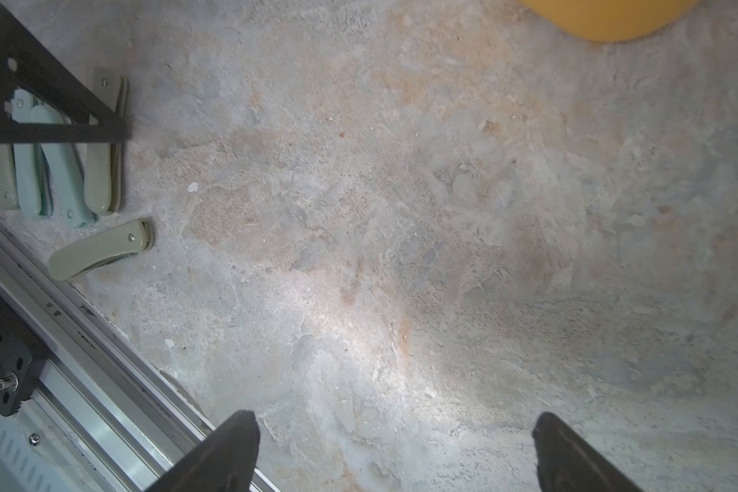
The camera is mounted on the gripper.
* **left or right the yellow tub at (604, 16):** Right.
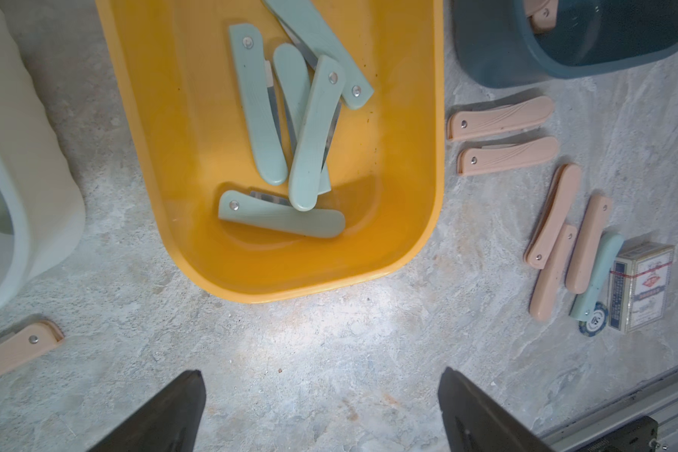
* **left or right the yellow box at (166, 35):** Left.
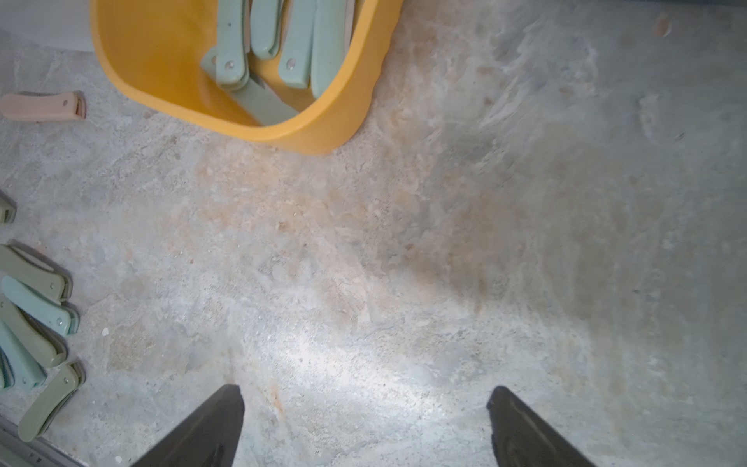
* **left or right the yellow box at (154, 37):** Left.
